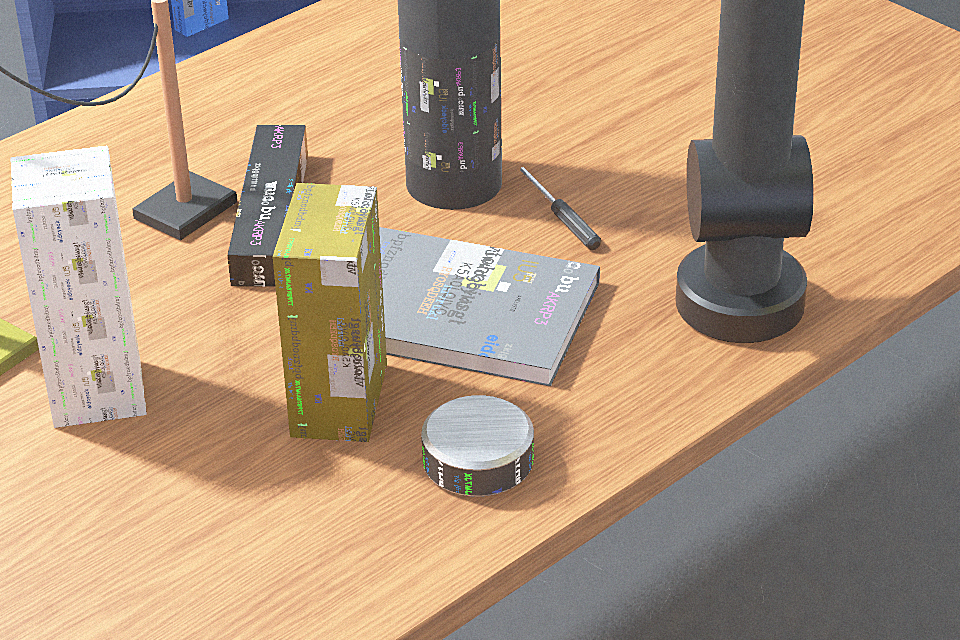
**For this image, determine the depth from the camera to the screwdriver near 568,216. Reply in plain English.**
Seen from the camera, the screwdriver near 568,216 lies at a depth of 1.81 meters.

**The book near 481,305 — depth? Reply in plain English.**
The book near 481,305 sits 1.70 meters from the camera.

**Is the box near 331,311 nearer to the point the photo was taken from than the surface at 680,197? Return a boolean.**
true

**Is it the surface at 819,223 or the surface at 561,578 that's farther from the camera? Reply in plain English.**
Of the two, the surface at 819,223 and the surface at 561,578, the farther is the surface at 561,578.

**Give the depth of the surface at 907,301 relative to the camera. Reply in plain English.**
From where the picture was taken, the surface at 907,301 is about 1.73 meters away.

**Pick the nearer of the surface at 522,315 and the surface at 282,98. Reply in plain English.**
Out of the surface at 522,315 and the surface at 282,98, closest to the camera is the surface at 522,315.

